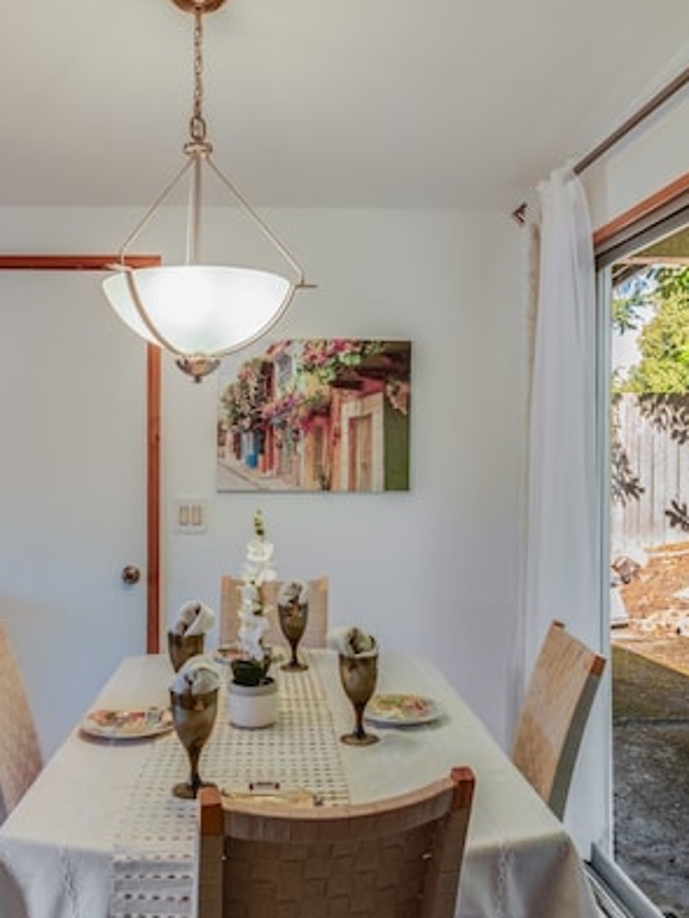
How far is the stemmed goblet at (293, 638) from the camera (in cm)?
231.2
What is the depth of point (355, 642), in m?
1.751
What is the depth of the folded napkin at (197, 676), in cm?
142.9
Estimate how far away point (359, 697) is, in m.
1.742
